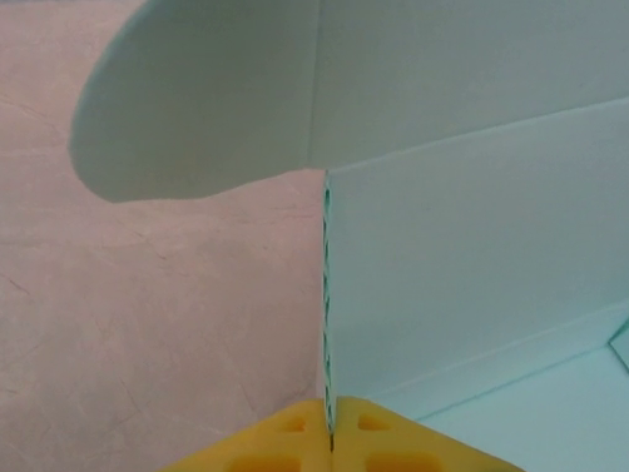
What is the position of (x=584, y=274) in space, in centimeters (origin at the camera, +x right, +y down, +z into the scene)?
(8.0, 1.1, 14.3)

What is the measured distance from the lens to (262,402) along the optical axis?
0.664ft

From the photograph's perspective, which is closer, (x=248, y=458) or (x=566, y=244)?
(x=248, y=458)

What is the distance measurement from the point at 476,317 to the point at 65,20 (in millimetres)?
338

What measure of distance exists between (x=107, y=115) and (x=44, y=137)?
0.836ft

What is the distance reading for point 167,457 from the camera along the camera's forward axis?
19.0cm

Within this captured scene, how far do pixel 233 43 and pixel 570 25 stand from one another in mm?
49

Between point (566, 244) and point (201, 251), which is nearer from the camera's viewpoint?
point (566, 244)

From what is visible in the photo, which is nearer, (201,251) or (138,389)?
(138,389)

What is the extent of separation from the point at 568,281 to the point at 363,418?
3.61 inches

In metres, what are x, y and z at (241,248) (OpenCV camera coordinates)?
(-0.036, 0.006, 0.243)

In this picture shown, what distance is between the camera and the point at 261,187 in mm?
264

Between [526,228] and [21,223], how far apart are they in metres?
0.237

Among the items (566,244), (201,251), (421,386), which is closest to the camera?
(566,244)

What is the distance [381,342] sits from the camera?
130 mm

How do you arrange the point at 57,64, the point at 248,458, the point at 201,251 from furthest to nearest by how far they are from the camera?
the point at 57,64
the point at 201,251
the point at 248,458

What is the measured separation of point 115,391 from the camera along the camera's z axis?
20.4 centimetres

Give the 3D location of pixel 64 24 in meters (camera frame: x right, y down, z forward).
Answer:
(-0.168, -0.143, 0.335)

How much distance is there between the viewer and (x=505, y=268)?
124 millimetres

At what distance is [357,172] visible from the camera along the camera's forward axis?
0.081 m

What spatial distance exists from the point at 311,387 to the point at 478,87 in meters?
0.160

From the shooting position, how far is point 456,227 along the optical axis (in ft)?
0.337

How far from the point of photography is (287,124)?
0.070 m
